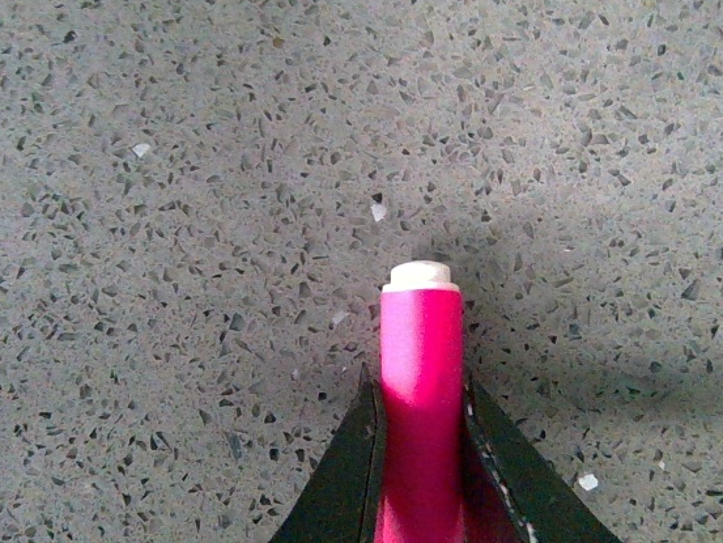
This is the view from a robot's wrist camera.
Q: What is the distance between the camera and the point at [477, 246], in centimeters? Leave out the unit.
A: 11
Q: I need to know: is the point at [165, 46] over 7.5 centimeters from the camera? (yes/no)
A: yes
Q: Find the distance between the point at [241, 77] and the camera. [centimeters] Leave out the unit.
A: 11
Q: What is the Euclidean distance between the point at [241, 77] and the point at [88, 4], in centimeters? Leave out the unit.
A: 4
